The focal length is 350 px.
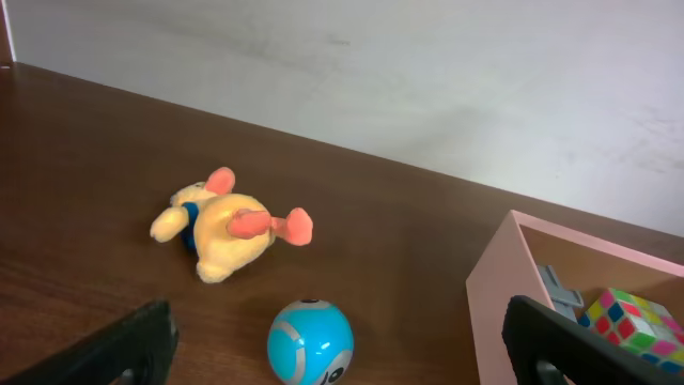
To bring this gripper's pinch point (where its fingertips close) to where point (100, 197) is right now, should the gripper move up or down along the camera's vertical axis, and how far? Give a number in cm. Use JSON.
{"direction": "up", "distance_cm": 3.0}

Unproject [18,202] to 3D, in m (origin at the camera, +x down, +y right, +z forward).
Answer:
(0.008, -0.301, 0.317)

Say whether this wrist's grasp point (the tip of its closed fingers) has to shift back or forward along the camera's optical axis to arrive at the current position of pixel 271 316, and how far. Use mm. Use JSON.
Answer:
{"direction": "forward", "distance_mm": 190}

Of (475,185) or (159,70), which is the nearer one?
(159,70)

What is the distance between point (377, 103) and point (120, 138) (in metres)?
0.380

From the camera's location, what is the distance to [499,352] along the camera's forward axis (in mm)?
268

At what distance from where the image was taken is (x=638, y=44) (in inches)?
20.46

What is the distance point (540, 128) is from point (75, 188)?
2.178 feet

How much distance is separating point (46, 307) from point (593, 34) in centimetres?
72.0

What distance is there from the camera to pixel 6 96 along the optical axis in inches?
18.37

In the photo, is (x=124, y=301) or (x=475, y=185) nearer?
(x=124, y=301)

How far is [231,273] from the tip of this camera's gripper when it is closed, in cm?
22.5

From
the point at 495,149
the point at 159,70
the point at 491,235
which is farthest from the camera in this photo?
the point at 495,149

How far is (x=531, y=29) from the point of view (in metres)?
0.515

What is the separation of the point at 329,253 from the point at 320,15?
0.360 m

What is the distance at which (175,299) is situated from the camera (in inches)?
10.83

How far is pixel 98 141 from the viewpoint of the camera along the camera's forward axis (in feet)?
1.426

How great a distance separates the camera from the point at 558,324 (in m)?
0.075

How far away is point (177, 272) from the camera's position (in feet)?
0.982

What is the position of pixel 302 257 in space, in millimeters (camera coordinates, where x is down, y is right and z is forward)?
(65, -42, 355)

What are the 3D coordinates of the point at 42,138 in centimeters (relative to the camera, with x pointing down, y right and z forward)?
(-6.5, -36.0, 40.8)

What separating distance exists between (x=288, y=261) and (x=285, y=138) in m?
0.292

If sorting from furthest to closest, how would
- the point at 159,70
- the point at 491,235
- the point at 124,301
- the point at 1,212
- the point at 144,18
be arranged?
1. the point at 159,70
2. the point at 144,18
3. the point at 491,235
4. the point at 1,212
5. the point at 124,301

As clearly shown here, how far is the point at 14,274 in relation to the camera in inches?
10.15

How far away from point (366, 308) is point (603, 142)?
1.799 feet

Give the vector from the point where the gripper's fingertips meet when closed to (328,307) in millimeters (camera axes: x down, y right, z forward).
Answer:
(44, -10, 143)

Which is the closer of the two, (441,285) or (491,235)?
(441,285)
